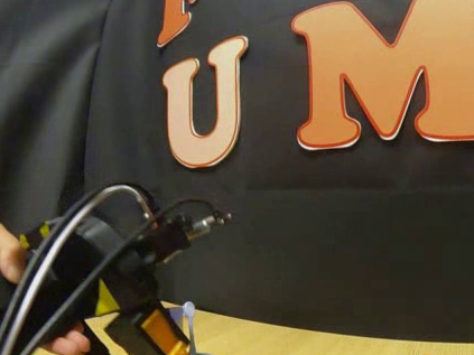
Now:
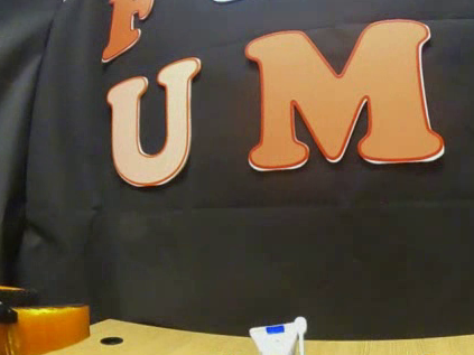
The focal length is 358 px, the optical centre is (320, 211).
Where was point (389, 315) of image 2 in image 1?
[446, 317]
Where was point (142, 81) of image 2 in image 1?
[194, 62]
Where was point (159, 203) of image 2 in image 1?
[211, 184]
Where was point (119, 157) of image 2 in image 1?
[173, 138]
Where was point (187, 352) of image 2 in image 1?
[219, 344]
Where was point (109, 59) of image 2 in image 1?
[163, 44]
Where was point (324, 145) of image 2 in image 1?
[377, 120]
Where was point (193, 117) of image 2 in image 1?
[242, 95]
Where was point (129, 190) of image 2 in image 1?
[183, 172]
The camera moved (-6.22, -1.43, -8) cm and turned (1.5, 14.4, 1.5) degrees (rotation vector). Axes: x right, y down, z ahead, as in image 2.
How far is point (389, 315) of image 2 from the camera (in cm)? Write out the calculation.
Same point in image 1: (446, 317)
Lens distortion: too large to triangulate
Estimated depth ~ 67.7 cm
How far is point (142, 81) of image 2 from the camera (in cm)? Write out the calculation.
Same point in image 1: (194, 62)
Lens distortion: too large to triangulate
Estimated depth ~ 78.6 cm
